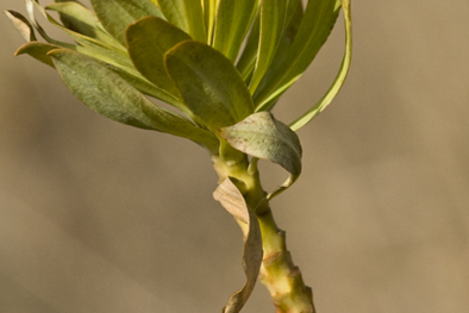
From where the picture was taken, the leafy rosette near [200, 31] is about 0.202 m away.
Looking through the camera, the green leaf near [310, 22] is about 0.201 m away.
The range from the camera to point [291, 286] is 0.185 m.
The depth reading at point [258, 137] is 0.172 m.
